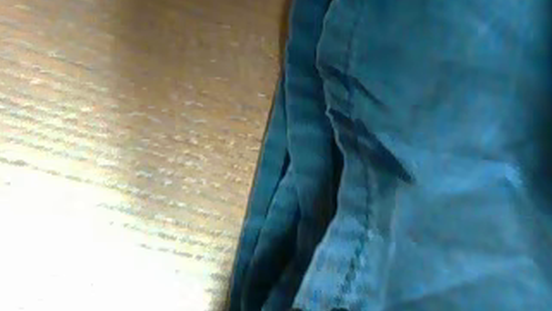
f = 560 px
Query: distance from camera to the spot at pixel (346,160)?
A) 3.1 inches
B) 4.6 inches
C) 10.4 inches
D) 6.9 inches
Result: D
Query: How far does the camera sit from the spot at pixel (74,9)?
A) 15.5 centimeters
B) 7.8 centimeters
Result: A
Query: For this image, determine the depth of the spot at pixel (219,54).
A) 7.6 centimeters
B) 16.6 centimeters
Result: B
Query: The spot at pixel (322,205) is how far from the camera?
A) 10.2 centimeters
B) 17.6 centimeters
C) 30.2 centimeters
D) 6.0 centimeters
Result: B
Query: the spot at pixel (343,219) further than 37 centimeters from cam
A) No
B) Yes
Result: A
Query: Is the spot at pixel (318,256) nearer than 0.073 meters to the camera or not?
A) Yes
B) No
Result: B
